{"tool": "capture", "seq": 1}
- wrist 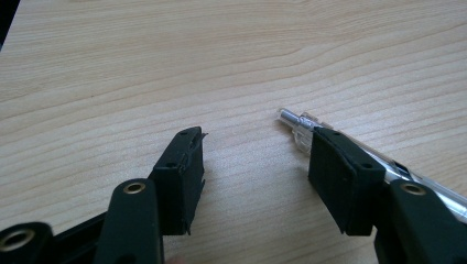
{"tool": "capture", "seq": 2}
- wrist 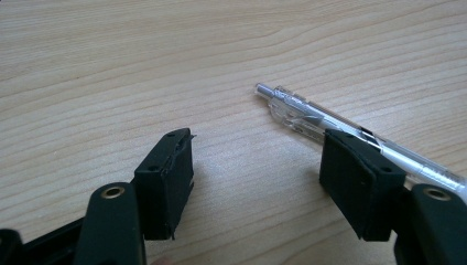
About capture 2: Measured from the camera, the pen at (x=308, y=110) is 0.117 m away.
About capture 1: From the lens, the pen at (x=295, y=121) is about 0.117 m away.
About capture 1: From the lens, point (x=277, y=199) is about 0.104 m away.
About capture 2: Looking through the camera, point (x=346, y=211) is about 0.077 m away.
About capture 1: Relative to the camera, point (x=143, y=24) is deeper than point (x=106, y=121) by 0.041 m.
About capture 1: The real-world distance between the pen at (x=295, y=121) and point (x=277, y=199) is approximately 0.038 m.
